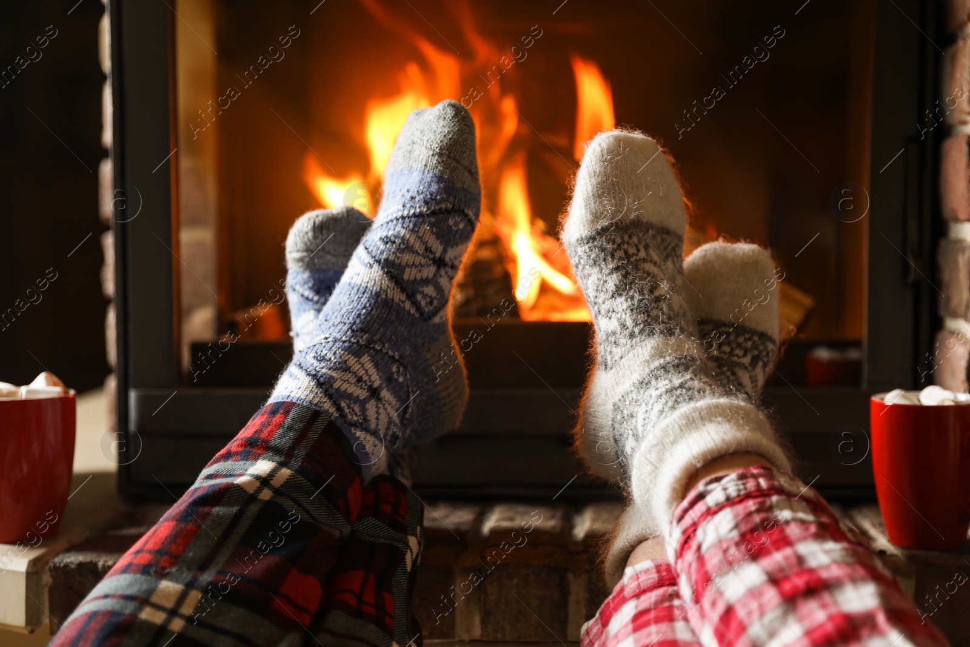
In this picture, how far from the camera is the cream knit sock located at (650, 329)?

29.0 in or so.

Determine whether the blue patterned knit sock located at (398, 302) is wider than 1.9 in. Yes or no?

Yes.

